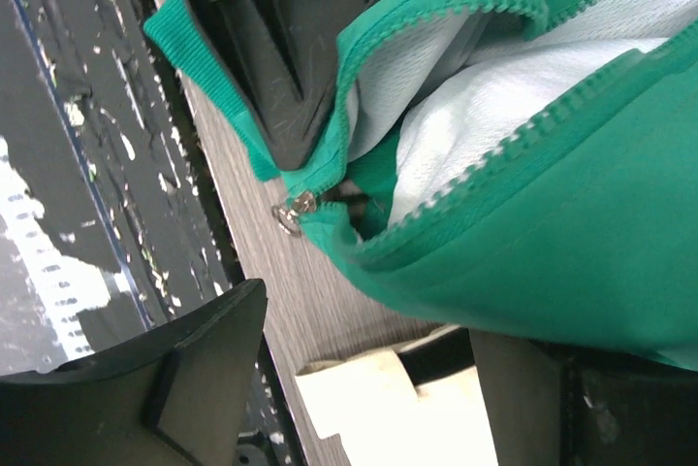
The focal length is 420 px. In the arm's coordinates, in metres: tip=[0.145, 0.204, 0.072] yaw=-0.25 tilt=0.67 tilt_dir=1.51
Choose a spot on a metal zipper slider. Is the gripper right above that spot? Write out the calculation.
Metal zipper slider: pixel (296, 211)
Going straight down, the gripper lands at: (385, 246)
Offset right in the picture ≈ -0.039 m
Offset up in the picture ≈ 0.020 m
Picture right, in the arm's axes = (cos(yaw), sin(yaw)) = (cos(-0.25), sin(-0.25)) = (0.969, -0.247)
Picture up, in the arm's axes = (-sin(yaw), cos(yaw)) = (0.247, 0.969)
Move = offset right × picture right + offset up × picture up = -0.039 × (0.969, -0.247) + 0.020 × (0.247, 0.969) = (-0.033, 0.029) m
Goal = tip + move = (0.145, 0.204) + (-0.033, 0.029) = (0.112, 0.233) m
Length of the move = √((-0.033)² + 0.029²) = 0.044 m
Lined up (within 0.02 m)? 0.044 ≥ 0.02, so no
